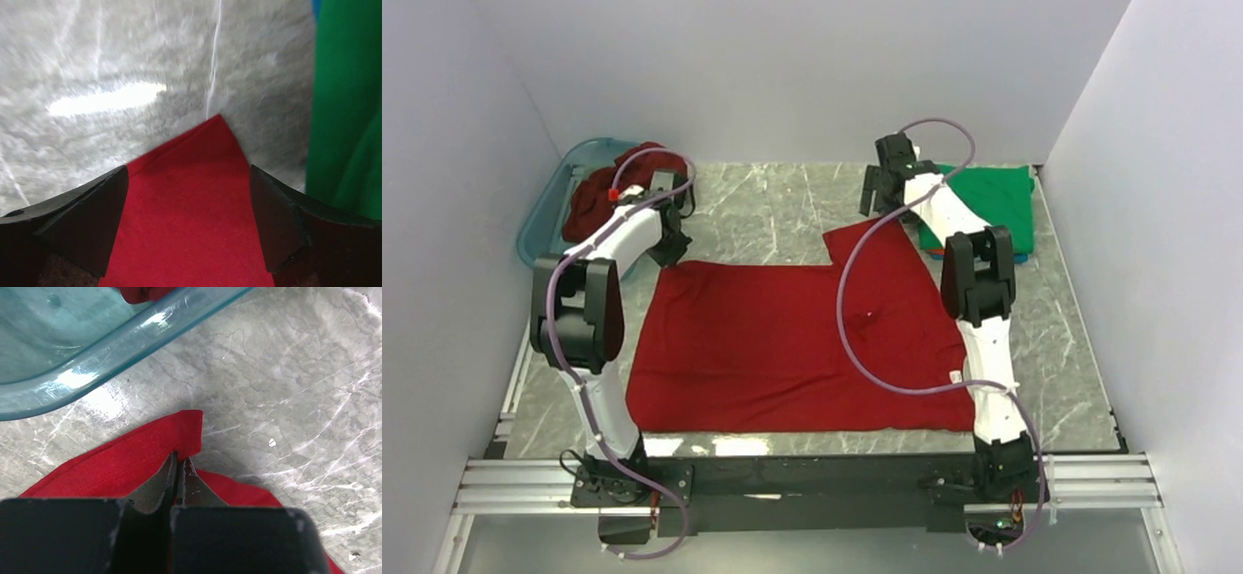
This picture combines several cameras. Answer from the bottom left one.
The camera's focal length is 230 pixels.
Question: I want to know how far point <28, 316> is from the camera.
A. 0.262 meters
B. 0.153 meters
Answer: B. 0.153 meters

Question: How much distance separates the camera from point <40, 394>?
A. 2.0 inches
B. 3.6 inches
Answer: B. 3.6 inches

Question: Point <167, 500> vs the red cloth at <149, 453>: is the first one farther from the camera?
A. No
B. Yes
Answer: A. No

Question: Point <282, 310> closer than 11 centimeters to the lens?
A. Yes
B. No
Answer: B. No

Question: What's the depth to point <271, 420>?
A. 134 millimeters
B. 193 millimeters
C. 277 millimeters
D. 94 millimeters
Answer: B. 193 millimeters

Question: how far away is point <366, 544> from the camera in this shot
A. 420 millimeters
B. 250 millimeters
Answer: B. 250 millimeters

